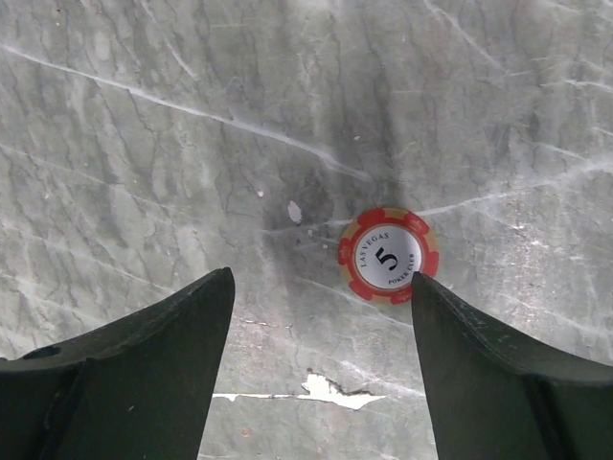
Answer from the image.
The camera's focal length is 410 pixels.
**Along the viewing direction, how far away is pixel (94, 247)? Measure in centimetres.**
18.8 cm

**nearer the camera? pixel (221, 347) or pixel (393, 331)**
pixel (221, 347)

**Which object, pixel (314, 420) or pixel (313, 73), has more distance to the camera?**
pixel (314, 420)

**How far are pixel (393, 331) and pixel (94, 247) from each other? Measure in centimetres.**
13.5 cm

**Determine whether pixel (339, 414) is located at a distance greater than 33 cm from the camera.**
no

